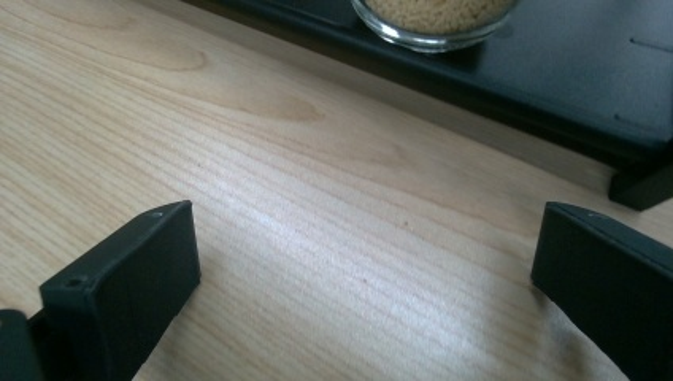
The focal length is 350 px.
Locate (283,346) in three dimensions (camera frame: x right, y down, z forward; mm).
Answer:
(-13, 40, 87)

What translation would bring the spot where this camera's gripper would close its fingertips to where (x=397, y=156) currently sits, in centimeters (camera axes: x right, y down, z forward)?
(1.2, -2.0, 0.2)

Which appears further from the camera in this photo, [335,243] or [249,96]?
[249,96]

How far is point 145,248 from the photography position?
6.4 cm

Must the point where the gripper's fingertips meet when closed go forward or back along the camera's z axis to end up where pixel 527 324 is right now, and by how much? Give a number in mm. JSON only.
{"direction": "back", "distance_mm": 22}

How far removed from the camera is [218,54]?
135 mm

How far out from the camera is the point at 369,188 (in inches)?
4.27

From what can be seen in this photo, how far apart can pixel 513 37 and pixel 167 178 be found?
129mm

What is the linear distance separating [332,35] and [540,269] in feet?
0.319

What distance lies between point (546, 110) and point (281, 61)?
9.4 centimetres

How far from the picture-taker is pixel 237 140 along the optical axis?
0.116m

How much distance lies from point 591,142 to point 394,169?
5.9 centimetres

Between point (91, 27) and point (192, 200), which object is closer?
point (192, 200)

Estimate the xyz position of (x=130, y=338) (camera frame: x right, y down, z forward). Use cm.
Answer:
(-3.6, 2.6, 6.1)

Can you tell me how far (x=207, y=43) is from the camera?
138mm

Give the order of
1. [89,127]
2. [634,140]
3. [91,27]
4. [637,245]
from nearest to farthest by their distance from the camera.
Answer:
[637,245]
[634,140]
[89,127]
[91,27]

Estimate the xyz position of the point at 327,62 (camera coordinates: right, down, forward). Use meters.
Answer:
(-0.003, -0.050, 0.134)

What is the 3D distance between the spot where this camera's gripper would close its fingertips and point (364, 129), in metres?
0.030

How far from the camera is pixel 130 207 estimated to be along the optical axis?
0.104 meters

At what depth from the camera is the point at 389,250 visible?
9.9cm

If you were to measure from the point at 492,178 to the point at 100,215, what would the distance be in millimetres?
122

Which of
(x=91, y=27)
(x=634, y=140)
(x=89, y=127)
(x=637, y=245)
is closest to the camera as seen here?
(x=637, y=245)

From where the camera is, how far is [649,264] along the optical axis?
5.8cm

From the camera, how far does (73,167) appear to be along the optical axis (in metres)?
0.110

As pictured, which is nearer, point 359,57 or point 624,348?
point 624,348

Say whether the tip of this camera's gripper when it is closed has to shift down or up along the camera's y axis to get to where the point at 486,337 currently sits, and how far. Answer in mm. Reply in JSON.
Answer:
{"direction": "down", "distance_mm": 30}

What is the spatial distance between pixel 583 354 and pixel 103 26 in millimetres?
201
